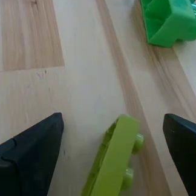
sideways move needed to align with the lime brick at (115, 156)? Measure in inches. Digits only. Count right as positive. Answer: -0.1
